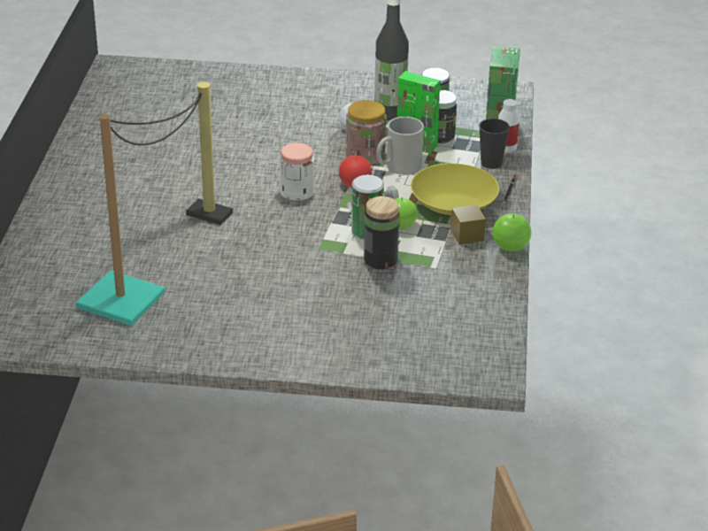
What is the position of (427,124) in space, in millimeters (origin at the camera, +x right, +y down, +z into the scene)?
(165, -314, 3511)

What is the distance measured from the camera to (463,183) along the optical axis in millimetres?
3432

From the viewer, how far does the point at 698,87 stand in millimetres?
5273

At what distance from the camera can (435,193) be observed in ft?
11.189

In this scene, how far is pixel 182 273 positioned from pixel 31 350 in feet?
1.198

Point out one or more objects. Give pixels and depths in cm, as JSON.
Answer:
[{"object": "box", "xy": [502, 79], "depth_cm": 353.5}, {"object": "jar", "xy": [381, 233], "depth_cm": 312.6}]

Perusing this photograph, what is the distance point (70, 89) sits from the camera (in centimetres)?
369.5

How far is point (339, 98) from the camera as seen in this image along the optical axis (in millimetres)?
3755

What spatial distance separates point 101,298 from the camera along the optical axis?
306.9cm

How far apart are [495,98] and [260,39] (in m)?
2.090

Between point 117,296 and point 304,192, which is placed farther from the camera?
point 304,192

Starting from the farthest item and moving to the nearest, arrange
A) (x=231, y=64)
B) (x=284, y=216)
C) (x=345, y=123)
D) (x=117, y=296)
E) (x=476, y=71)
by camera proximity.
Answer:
(x=476, y=71)
(x=231, y=64)
(x=345, y=123)
(x=284, y=216)
(x=117, y=296)

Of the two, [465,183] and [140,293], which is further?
[465,183]

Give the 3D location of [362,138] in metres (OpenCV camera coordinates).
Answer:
(0.018, -0.279, 3.463)

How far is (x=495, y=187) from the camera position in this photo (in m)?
3.378

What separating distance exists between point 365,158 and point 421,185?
0.136 m

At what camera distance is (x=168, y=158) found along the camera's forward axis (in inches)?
138.67

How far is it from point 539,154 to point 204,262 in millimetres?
1952
